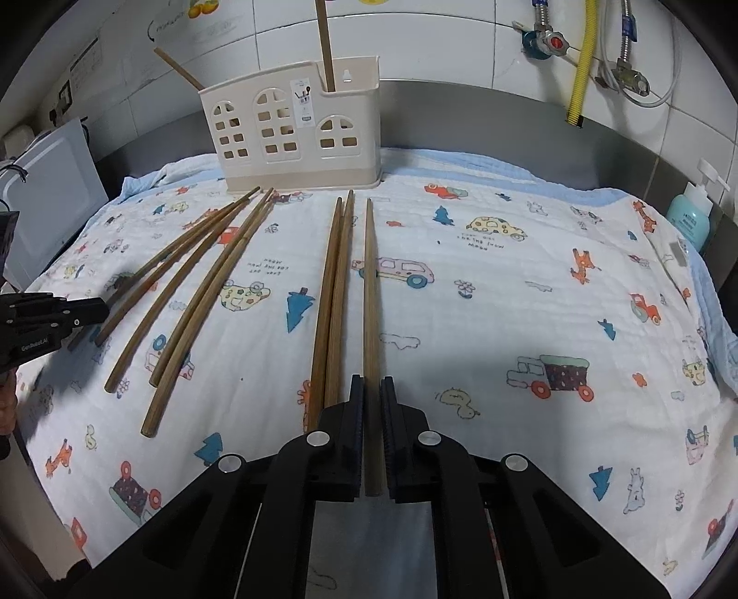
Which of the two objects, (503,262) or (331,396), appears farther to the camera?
(503,262)

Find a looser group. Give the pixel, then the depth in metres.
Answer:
[202,286], 0.186 metres

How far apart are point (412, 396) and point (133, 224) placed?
1.426 ft

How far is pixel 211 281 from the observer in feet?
0.63

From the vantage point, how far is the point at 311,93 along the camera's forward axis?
0.656ft

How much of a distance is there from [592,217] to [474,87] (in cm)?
22.0

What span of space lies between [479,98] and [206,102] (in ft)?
1.07

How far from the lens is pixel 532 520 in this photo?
0.143ft

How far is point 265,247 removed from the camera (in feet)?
0.71

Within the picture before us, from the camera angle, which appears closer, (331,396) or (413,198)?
(331,396)

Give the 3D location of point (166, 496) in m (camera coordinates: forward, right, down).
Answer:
(0.094, -0.103, 0.093)

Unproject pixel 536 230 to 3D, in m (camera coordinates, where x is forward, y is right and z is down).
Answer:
(0.221, 0.155, -0.077)

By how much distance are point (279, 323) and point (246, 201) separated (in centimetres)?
18.7

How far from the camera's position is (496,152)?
1.040 feet

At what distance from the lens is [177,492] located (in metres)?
0.10

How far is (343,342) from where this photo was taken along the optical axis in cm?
15.5

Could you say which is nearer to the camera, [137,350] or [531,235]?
[137,350]

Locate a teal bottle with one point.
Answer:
[692, 216]

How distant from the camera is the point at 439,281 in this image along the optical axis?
0.18 metres
